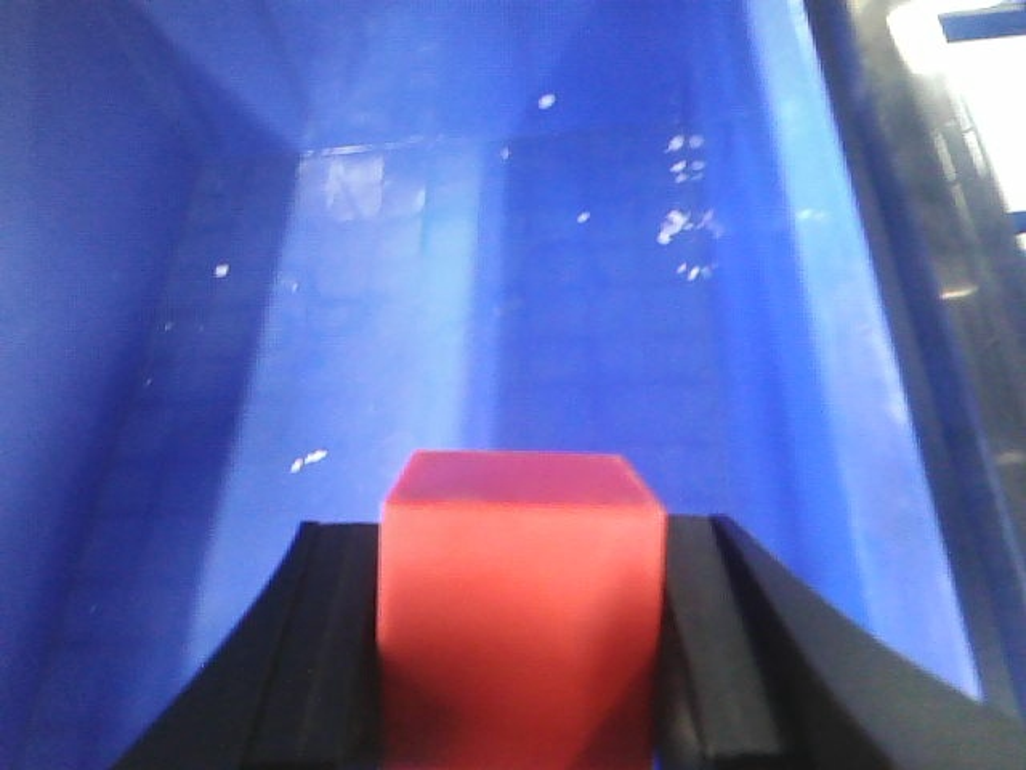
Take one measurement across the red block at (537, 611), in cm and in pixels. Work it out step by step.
Actual span ~ 3.3 cm
Opposite edges: (379, 608), (660, 615)
Span in the image = sqrt((660 - 379)**2 + (615 - 608)**2) = 281 px
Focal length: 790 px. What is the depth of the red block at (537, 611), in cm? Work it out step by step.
Distance from the camera = focal length * actual span / span in the image = 790 * 3.3 / 281 = 9.3 cm
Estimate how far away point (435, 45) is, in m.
0.449
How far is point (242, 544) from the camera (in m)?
0.377
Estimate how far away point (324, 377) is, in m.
0.420
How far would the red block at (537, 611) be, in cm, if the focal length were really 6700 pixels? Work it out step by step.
Distance from the camera = focal length * actual span / span in the image = 6700 * 3.3 / 281 = 78.7 cm
